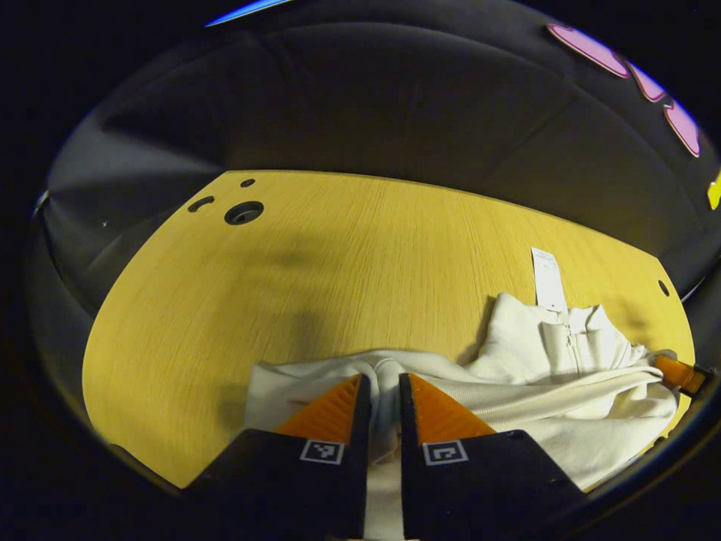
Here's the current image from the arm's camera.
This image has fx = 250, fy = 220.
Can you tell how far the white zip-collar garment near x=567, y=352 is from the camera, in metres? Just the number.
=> 0.150
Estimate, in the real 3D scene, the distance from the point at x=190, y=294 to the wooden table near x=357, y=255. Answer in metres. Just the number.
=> 0.185
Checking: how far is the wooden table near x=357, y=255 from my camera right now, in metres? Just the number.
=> 0.239
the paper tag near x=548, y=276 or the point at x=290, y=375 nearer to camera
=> point at x=290, y=375
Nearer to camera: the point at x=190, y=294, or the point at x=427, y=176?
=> point at x=190, y=294
